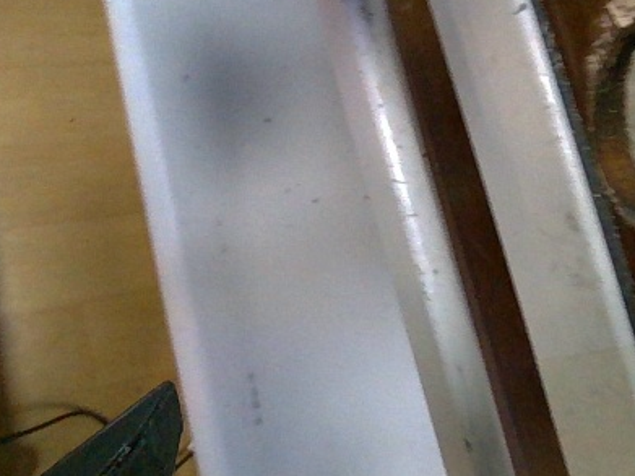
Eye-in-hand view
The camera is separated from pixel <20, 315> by 0.953 m.
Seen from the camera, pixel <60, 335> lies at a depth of 0.962 m.
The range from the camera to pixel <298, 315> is 0.278 m.
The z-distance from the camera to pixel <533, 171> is 0.122 m.
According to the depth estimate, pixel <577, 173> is 0.112 m from the camera.
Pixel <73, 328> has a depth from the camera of 0.969 m.
